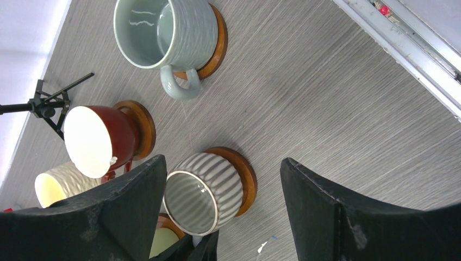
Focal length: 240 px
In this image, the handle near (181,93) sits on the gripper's left.
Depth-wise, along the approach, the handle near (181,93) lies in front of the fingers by 5.2 inches.
